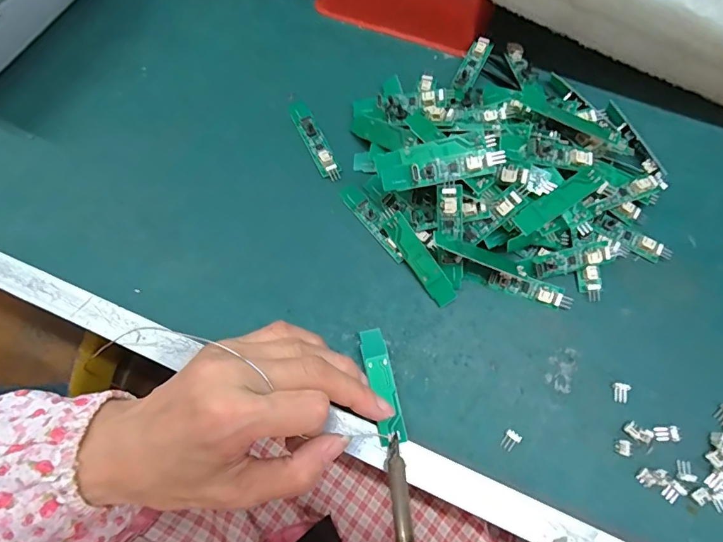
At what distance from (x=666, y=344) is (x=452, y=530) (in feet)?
0.852

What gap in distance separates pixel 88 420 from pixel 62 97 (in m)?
0.233

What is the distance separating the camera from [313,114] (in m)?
0.312

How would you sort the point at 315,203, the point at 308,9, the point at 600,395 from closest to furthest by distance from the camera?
1. the point at 600,395
2. the point at 315,203
3. the point at 308,9

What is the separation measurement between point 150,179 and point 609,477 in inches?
13.07

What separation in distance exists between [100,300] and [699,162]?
1.296 feet

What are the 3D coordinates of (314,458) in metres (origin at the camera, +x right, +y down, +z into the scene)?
(-0.023, 0.089, 0.208)

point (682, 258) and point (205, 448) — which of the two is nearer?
point (205, 448)

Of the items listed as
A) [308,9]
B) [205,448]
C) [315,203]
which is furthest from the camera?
[308,9]

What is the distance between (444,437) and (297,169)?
19.3 cm

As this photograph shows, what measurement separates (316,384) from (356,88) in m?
0.214

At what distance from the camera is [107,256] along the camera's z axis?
0.921ft

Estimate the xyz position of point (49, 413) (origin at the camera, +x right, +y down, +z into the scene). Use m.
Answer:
(-0.161, 0.073, 0.225)

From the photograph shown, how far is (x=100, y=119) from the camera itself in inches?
12.12

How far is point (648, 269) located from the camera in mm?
277

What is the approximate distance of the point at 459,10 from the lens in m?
0.310

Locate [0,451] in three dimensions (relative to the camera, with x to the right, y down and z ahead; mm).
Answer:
(-173, 86, 209)

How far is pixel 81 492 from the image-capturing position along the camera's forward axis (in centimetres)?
20.6

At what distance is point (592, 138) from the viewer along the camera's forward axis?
0.272 metres

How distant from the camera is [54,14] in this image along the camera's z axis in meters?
0.329

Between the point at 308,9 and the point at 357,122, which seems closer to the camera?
the point at 357,122

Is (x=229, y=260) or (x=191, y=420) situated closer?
(x=191, y=420)

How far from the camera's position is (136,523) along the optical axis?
13.37 inches
